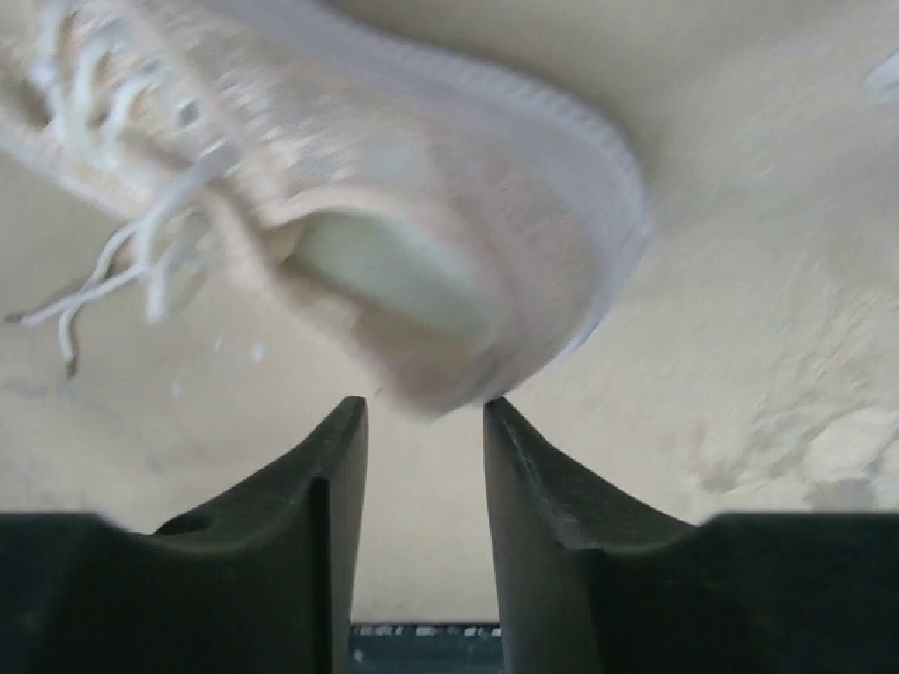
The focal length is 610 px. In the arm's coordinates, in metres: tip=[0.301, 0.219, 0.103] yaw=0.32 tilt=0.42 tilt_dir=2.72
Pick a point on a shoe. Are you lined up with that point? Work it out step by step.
Shoe: at (335, 162)
Going straight down, the gripper lands at: (424, 409)
Gap right in the image ~ -0.025 m
Gap up in the image ~ 0.054 m
Image right, in the arm's axes = (cos(yaw), sin(yaw)) = (cos(0.32), sin(0.32)) = (0.949, 0.315)
Image up, in the arm's axes = (-sin(yaw), cos(yaw)) = (-0.315, 0.949)
Move = gap right * image right + gap up * image up = -0.025 * (0.949, 0.315) + 0.054 * (-0.315, 0.949) = (-0.041, 0.043) m
Goal = tip + move = (0.301, 0.219) + (-0.041, 0.043) = (0.260, 0.262) m
Distance to move = sqrt((-0.041)**2 + 0.043**2) = 0.059 m
Lined up (within 0.02 m)? 0.059 >= 0.02, so no
